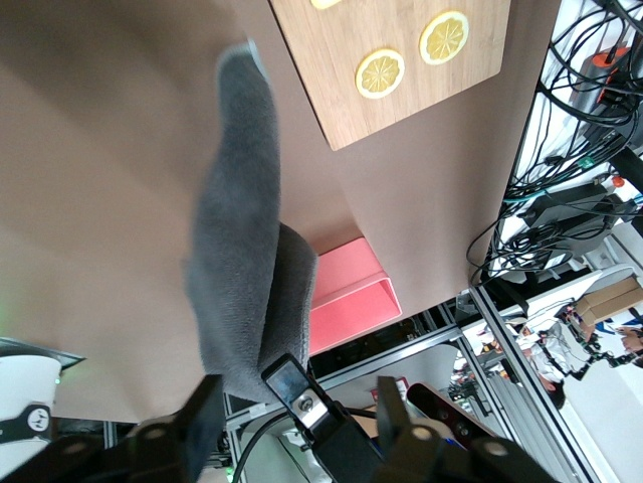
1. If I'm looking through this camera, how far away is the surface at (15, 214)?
440 millimeters.
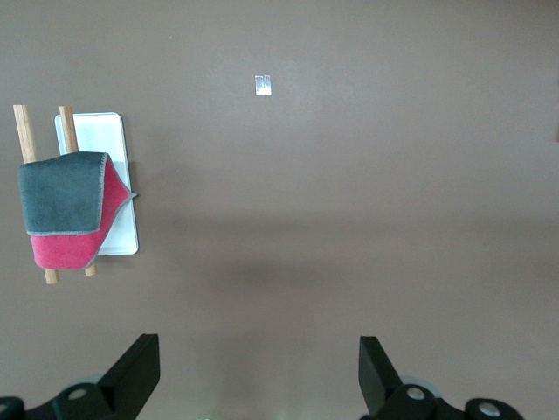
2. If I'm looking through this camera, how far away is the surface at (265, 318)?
623 millimeters.
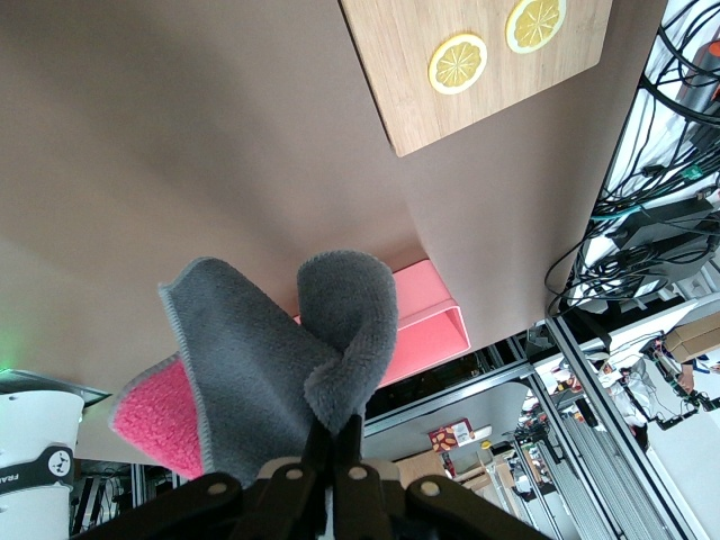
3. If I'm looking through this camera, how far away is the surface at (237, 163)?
439 millimeters.
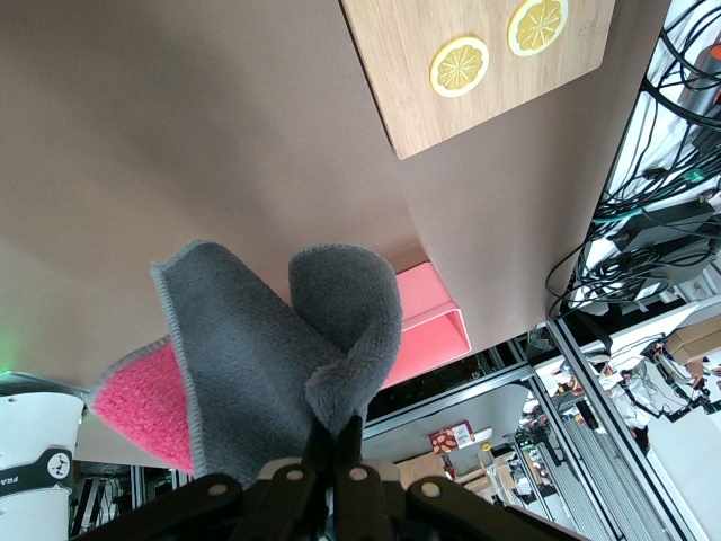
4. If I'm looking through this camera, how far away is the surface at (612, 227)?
822 millimeters.
